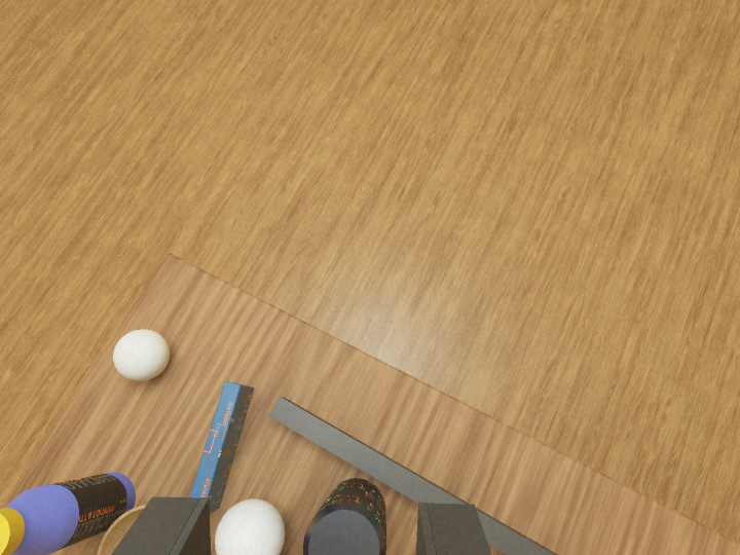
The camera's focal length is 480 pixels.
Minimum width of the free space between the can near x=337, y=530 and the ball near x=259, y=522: 3.3 cm
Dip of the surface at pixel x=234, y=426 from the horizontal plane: 90°
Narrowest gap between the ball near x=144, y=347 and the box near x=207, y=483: 6.8 cm
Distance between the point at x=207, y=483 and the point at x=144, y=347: 13.2 cm
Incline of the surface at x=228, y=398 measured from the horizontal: 0°
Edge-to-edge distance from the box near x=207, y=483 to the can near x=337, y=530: 9.4 cm
